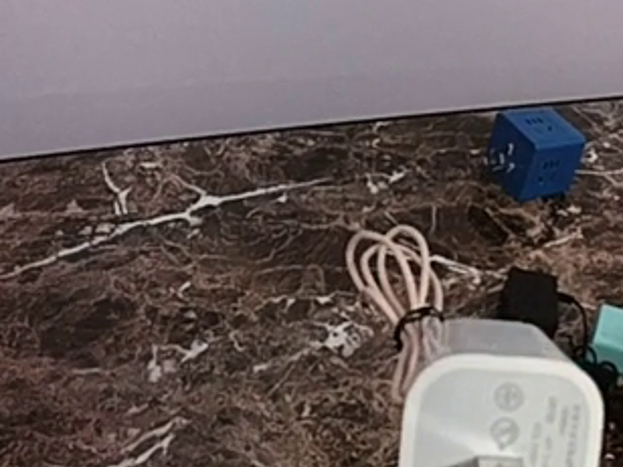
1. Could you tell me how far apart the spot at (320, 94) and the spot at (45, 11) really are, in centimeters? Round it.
~27cm.
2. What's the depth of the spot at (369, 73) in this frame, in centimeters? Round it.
~66cm.
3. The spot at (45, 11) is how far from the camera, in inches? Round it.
~20in.
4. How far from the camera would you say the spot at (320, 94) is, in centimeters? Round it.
~65cm.
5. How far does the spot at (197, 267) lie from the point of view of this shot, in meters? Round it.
~0.47m.
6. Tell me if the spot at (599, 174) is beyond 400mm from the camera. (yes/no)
Yes.
